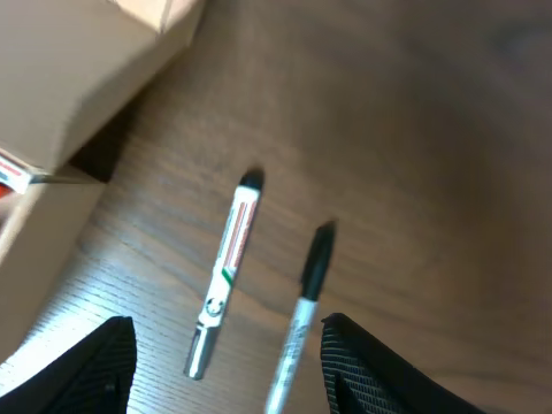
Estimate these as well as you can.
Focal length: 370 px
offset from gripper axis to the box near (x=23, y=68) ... Left by 0.098 metres / up by 0.057 metres
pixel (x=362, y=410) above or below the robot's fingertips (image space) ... Below
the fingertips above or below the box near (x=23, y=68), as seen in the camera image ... Below
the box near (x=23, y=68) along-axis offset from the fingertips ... 0.117 metres
